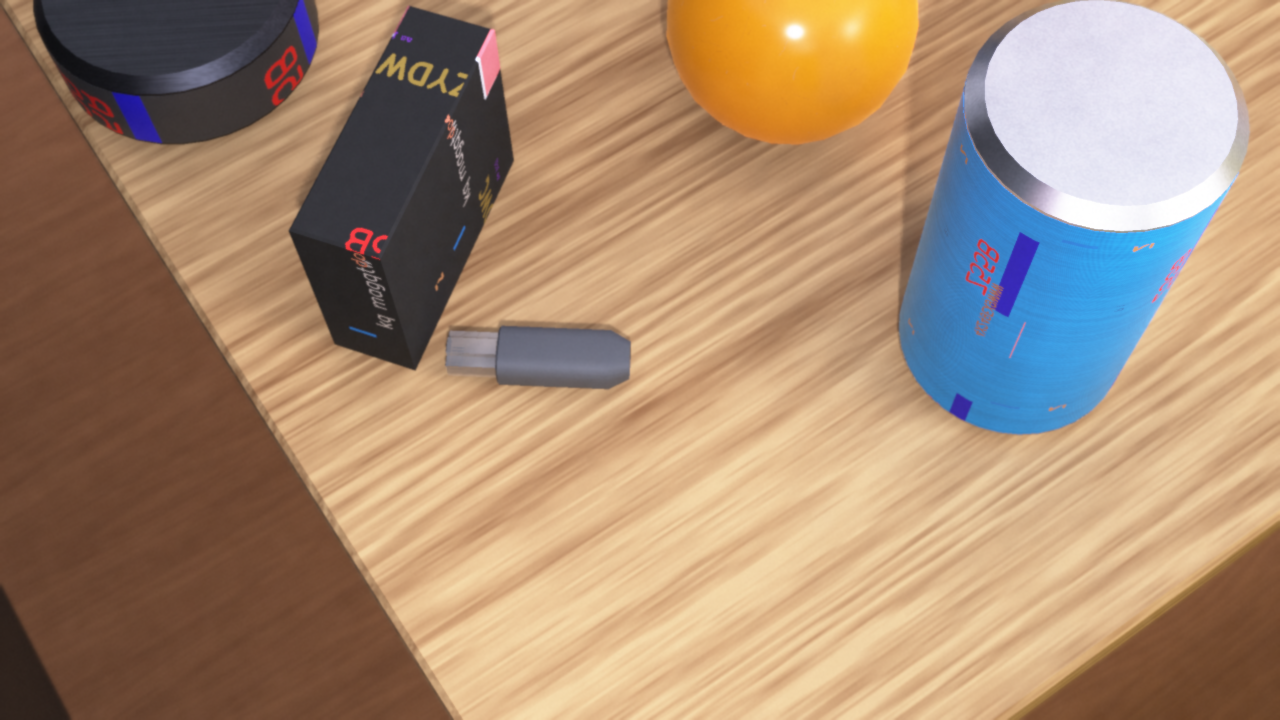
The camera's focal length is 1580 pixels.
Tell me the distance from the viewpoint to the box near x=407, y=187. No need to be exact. ~421 mm
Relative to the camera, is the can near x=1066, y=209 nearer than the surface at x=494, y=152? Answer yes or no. Yes
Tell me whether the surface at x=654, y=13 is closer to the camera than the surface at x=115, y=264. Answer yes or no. Yes
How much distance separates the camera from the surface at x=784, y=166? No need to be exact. ~503 mm
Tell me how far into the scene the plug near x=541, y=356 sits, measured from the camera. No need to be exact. ~459 mm
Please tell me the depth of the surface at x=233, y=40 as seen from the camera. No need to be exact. ~484 mm
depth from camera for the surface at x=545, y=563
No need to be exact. ~445 mm
